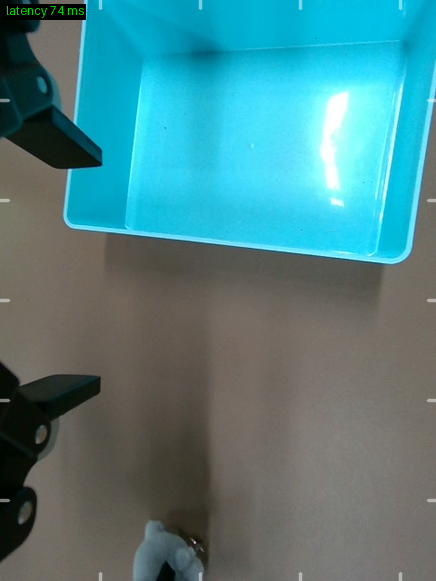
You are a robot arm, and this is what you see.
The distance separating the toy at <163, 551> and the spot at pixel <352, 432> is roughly 254 millimeters.
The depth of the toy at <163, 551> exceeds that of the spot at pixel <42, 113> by 286 millimeters.
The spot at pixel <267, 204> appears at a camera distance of 397 millimeters.
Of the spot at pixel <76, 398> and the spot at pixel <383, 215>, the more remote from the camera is the spot at pixel <383, 215>.
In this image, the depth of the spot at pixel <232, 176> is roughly 407 millimeters.
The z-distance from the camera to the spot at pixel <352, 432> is 381 millimeters.
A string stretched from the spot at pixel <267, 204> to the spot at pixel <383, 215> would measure 122 millimeters.
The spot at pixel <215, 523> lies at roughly 431 millimeters from the camera.
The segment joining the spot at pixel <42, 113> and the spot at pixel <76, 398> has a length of 98 millimeters.
